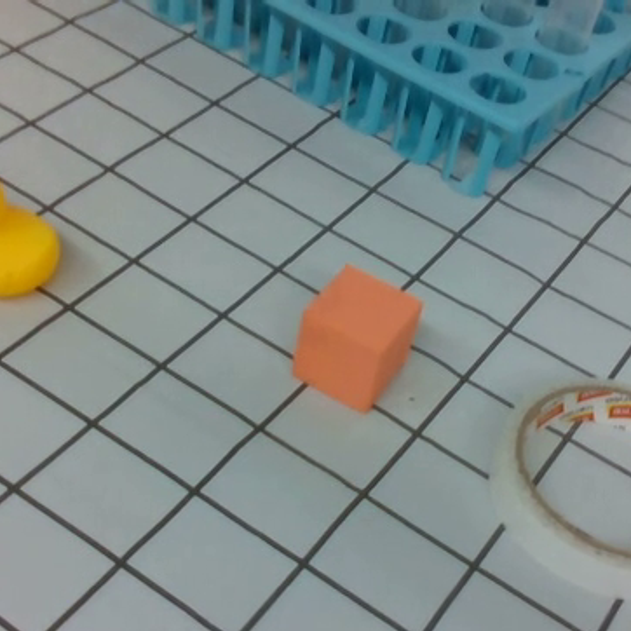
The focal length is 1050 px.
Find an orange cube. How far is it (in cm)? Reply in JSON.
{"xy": [361, 321], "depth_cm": 40.2}
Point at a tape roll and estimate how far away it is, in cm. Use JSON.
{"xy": [609, 570], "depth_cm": 37.9}
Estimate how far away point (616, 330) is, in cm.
48.0
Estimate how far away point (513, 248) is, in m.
0.505
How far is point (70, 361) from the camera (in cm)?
41.8
